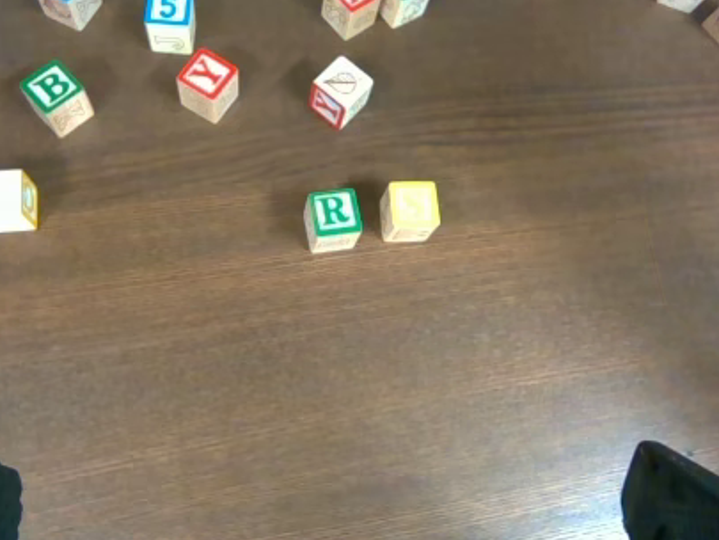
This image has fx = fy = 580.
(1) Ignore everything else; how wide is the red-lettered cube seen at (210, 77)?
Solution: 3.9 cm
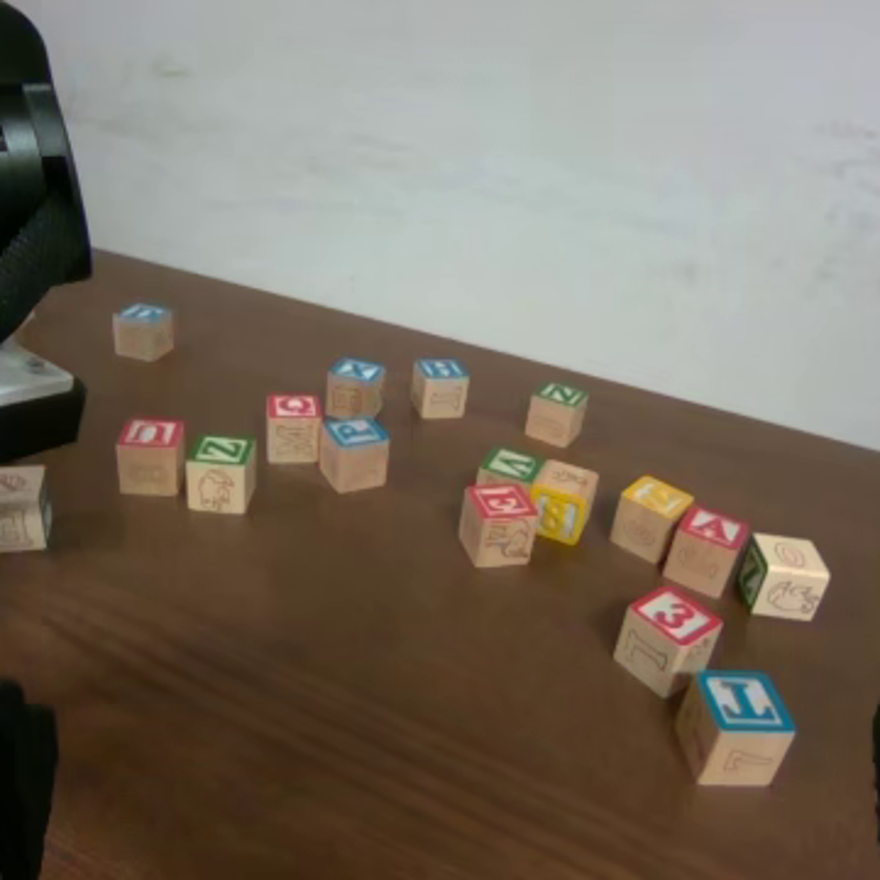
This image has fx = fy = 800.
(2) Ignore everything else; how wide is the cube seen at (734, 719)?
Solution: 4.4 cm
